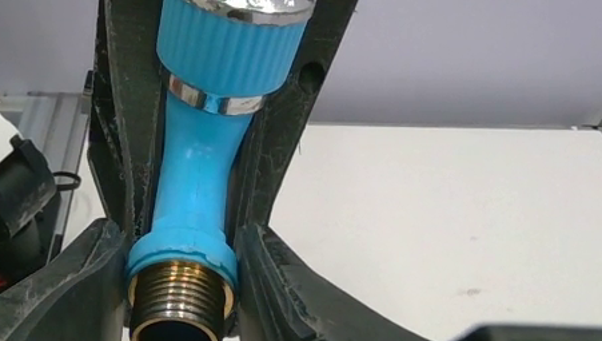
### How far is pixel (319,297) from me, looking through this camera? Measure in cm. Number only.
9.5

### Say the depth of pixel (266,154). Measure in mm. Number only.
174

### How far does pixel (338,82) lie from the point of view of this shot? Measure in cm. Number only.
81.0

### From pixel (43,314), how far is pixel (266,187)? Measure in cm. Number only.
10.3

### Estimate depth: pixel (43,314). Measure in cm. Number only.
7.8

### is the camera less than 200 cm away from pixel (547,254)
yes

